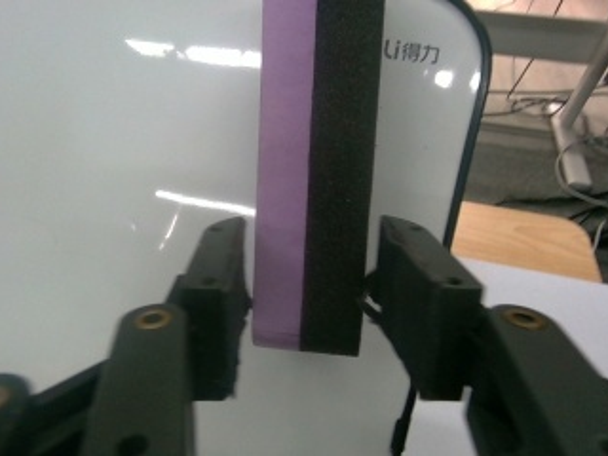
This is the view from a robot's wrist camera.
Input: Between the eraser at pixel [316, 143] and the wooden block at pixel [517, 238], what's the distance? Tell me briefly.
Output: Just about 15.9 inches.
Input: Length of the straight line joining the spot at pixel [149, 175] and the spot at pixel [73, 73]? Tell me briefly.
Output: 2.0 inches
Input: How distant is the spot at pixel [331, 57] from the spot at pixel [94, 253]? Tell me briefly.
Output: Looks like 5.0 inches.
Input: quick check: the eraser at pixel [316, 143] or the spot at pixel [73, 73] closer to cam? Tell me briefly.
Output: Closer: the eraser at pixel [316, 143]
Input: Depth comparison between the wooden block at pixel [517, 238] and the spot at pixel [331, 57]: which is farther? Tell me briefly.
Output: That would be the wooden block at pixel [517, 238].
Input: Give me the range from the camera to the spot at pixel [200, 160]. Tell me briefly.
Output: Estimated at 5.9 inches.
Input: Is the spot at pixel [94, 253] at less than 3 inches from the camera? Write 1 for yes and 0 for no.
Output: 0
